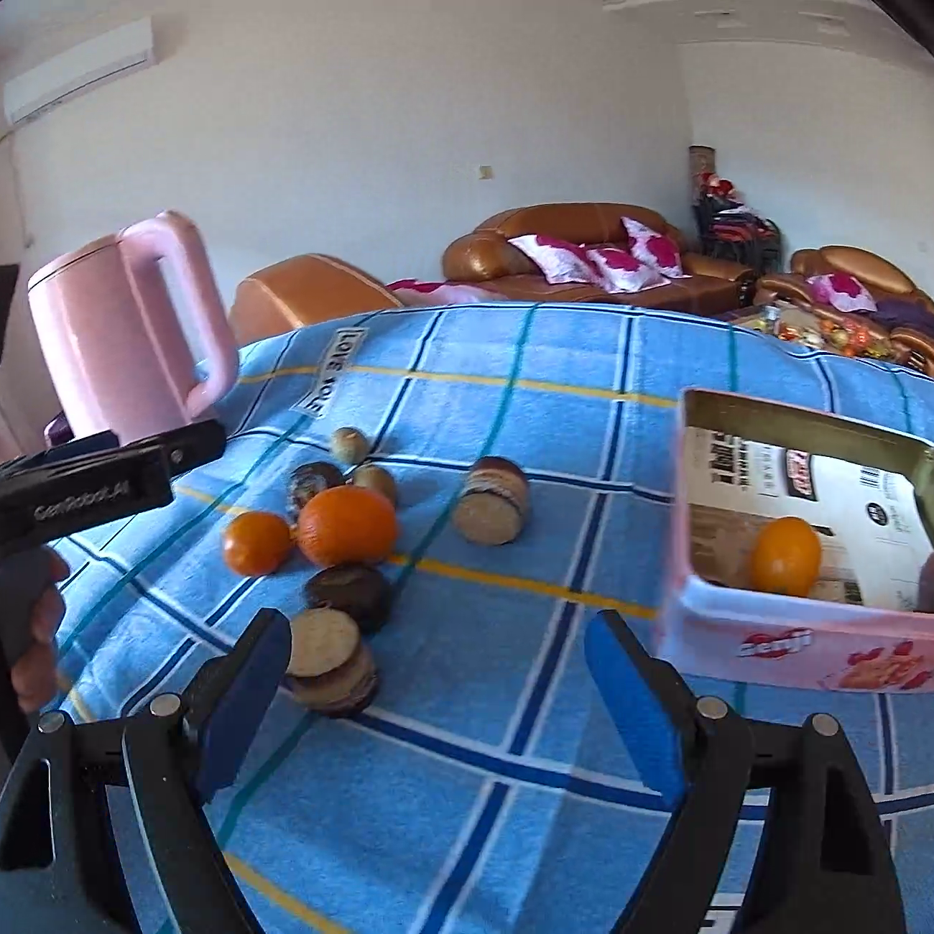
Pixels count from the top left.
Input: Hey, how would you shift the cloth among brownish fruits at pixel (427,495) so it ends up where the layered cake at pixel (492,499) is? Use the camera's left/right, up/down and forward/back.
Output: right: 3.1 centimeters, down: 0.2 centimeters, back: 5.4 centimeters
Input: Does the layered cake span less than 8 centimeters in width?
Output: yes
